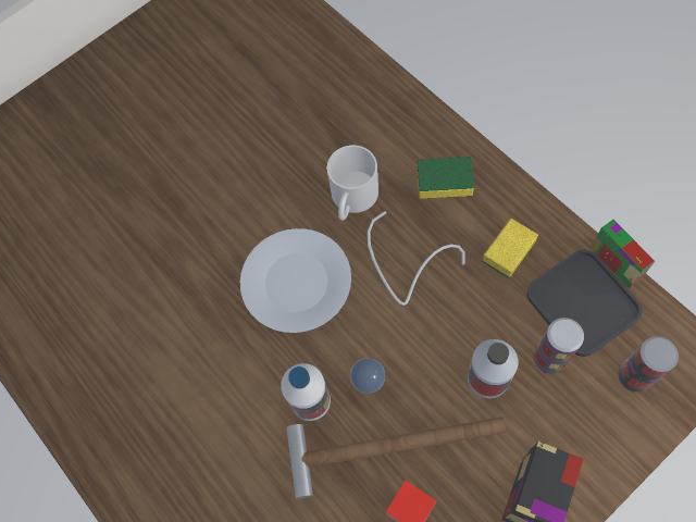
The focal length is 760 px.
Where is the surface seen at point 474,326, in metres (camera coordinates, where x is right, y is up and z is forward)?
(0.212, -0.110, 1.272)

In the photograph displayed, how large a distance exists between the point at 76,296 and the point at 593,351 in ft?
2.917

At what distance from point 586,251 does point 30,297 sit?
977 millimetres

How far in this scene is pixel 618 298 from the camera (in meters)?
1.272

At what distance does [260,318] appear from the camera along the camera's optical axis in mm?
1286

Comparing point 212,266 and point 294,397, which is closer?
point 294,397

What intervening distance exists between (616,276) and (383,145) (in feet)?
1.566

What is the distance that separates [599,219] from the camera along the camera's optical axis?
2.365 metres

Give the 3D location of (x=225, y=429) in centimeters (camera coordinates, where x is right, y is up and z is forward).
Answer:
(-19.9, -27.3, 123.1)

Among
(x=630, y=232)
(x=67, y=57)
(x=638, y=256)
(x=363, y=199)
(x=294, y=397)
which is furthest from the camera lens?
(x=630, y=232)

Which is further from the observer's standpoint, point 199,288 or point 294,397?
point 199,288

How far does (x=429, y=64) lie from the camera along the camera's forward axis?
2.639m

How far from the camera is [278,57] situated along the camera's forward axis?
4.990 feet

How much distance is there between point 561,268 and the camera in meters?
1.300

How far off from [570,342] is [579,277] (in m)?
0.209

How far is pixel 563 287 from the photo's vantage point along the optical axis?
1286 mm

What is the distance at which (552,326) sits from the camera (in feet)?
3.691
